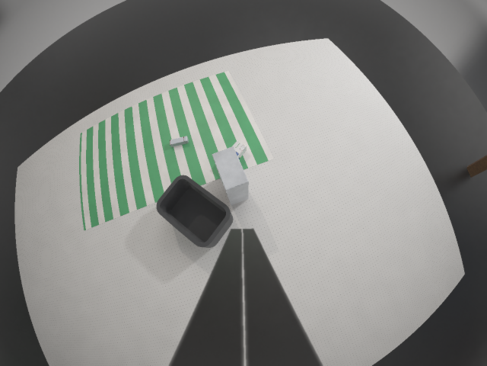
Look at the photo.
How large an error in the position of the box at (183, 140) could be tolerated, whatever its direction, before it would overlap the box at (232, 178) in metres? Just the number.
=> 0.135
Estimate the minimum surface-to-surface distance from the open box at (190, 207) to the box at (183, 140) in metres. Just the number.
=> 0.124
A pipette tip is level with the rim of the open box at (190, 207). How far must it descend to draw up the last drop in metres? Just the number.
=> 0.071
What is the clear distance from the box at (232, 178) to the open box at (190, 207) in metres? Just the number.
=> 0.015
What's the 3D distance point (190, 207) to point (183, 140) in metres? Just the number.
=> 0.184
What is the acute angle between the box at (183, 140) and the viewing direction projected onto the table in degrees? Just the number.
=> 81
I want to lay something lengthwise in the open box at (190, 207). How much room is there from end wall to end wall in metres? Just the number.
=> 0.129
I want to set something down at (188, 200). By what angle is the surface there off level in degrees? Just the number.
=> 0
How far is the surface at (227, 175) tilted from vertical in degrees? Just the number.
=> 90
